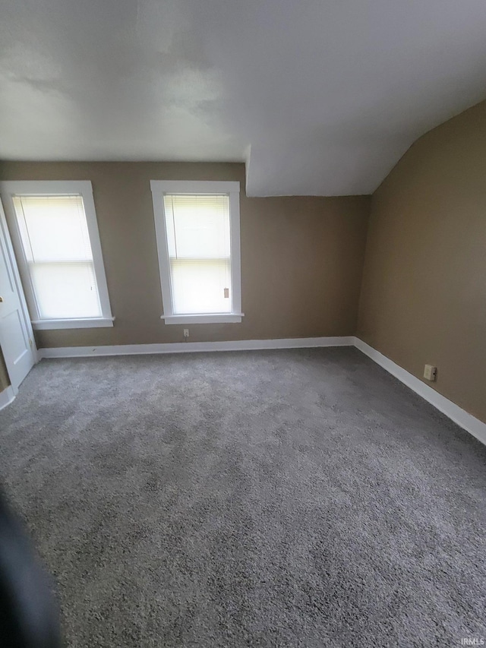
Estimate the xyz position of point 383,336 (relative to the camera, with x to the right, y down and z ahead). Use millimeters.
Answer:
(1580, 136, 3166)

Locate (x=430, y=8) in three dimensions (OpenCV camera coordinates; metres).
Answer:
(0.81, -1.36, 1.22)

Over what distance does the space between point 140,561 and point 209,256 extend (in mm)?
2797

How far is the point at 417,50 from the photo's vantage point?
1.46m

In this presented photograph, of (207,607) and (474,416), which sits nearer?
(207,607)

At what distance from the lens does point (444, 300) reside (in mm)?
2307

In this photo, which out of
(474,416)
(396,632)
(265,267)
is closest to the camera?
(396,632)

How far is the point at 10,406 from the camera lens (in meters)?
2.54

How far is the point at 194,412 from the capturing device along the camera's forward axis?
241 cm

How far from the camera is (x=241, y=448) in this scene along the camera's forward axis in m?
1.98

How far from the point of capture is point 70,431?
2.19 meters

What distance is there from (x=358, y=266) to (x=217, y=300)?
1.81 meters

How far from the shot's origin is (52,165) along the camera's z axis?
293cm

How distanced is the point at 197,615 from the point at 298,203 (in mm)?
3445

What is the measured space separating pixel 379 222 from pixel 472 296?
1460mm

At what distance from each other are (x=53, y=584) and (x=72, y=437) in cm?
107

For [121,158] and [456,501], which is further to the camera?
[121,158]

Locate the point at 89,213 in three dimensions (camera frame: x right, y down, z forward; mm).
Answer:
(-1666, -1199, 3072)

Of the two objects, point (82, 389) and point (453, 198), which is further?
point (82, 389)

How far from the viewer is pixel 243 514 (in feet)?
4.94

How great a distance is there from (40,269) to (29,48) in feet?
7.45

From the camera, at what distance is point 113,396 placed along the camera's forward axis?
2.67m

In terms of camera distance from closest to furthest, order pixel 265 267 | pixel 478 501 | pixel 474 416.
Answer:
1. pixel 478 501
2. pixel 474 416
3. pixel 265 267
